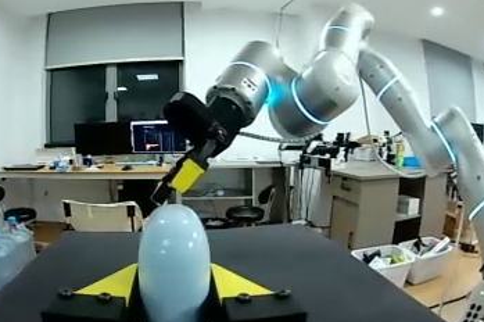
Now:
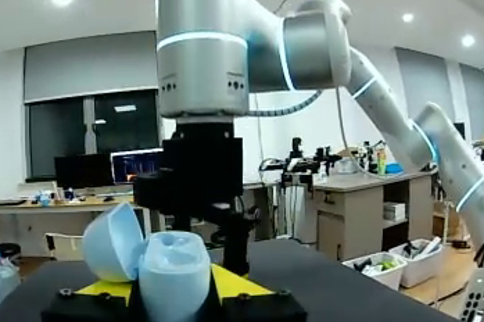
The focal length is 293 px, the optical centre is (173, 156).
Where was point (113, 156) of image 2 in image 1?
[133, 124]
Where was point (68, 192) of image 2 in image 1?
[87, 158]
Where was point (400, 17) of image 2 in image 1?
[429, 10]
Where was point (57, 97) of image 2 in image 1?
[79, 64]
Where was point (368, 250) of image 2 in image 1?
[378, 241]
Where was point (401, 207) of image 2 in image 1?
[415, 202]
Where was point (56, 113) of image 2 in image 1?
[77, 79]
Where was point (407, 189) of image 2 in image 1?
[422, 184]
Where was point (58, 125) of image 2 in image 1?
[80, 91]
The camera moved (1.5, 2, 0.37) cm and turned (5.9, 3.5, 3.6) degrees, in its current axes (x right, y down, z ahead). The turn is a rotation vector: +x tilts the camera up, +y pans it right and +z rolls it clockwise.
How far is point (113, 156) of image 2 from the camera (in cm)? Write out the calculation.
Same point in image 1: (133, 124)
Lens distortion: small
Without the rotation = (133, 124) rotated by (-5.9, -3.5, -3.6) degrees = (114, 157)
Parallax in x = 114 − 113 = 1 px, too small to triangulate
Estimated depth ≈ 277.8 cm
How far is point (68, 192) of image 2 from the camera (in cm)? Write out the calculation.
Same point in image 1: (87, 158)
Lens distortion: too large to triangulate
Estimated depth ≈ 244.0 cm
